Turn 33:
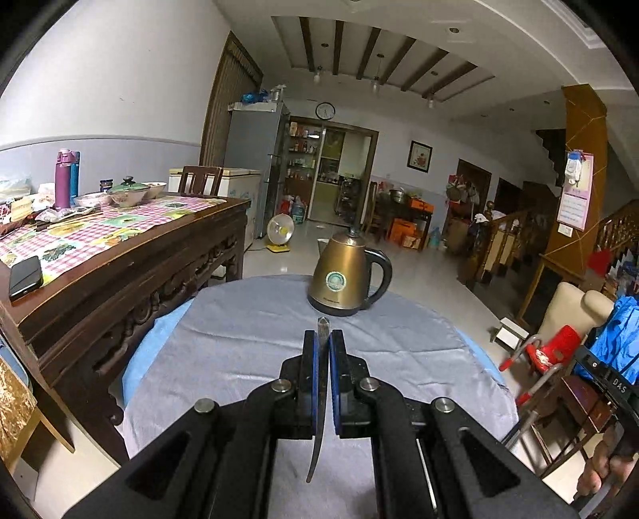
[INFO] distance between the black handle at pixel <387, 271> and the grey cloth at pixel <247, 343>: 0.39 meters
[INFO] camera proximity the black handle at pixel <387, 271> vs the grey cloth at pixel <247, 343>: the grey cloth
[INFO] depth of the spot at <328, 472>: 0.26 meters
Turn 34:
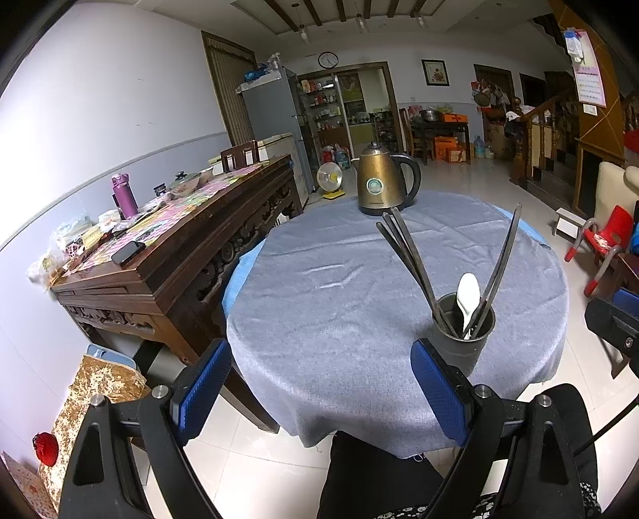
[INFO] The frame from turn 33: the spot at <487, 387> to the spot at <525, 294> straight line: 2.51 meters
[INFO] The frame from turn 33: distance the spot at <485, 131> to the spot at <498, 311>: 4.07 meters
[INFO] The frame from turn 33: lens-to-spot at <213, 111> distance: 2.02 meters
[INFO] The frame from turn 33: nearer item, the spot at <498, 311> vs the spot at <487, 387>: the spot at <487, 387>
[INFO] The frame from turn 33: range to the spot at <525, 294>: 2.04 meters
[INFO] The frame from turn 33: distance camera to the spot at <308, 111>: 3.87 meters
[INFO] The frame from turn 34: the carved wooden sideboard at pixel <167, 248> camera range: 0.41 meters
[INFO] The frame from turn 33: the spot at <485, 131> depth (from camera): 3.66 meters
